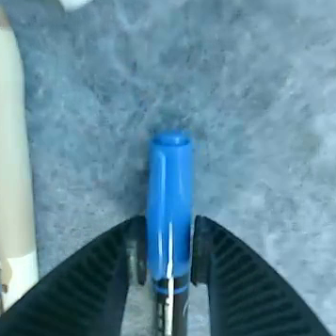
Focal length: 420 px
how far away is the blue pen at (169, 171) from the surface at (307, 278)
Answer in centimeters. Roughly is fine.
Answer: 6 centimeters
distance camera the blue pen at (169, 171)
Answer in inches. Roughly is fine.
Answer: 5 inches
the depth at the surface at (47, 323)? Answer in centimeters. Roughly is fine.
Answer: 9 centimeters
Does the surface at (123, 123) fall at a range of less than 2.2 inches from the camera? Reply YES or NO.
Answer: NO
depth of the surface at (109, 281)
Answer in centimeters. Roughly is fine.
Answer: 10 centimeters
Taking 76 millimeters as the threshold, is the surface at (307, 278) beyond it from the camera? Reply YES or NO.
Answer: YES
